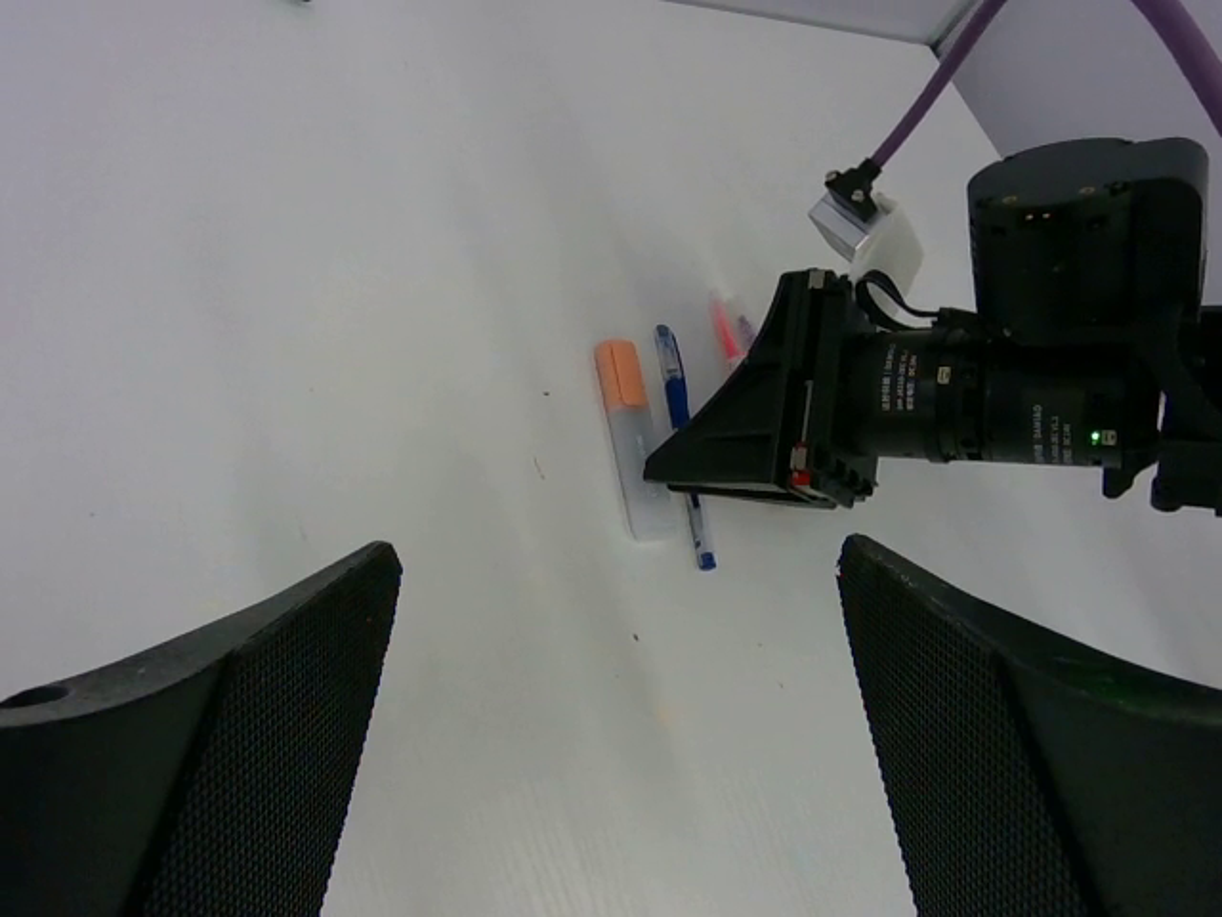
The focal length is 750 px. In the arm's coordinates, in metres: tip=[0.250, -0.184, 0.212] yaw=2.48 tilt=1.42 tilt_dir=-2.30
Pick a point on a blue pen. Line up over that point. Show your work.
Blue pen: at (669, 348)
Where the gripper would land: (433, 732)
Gap right in the picture ≈ 0.110 m
Gap up in the picture ≈ 0.224 m
Picture right, in the arm's axes = (cos(yaw), sin(yaw)) = (cos(2.48), sin(2.48)) = (-0.789, 0.614)
Picture up, in the arm's axes = (-sin(yaw), cos(yaw)) = (-0.614, -0.789)
Move = gap right × picture right + gap up × picture up = 0.110 × (-0.789, 0.614) + 0.224 × (-0.614, -0.789) = (-0.224, -0.109) m
New position = tip + move = (0.250, -0.184) + (-0.224, -0.109) = (0.026, -0.293) m
Length of the move = √((-0.224)² + (-0.109)²) = 0.249 m
Already lined up (within 0.02 m)? 0.249 ≥ 0.02, so no
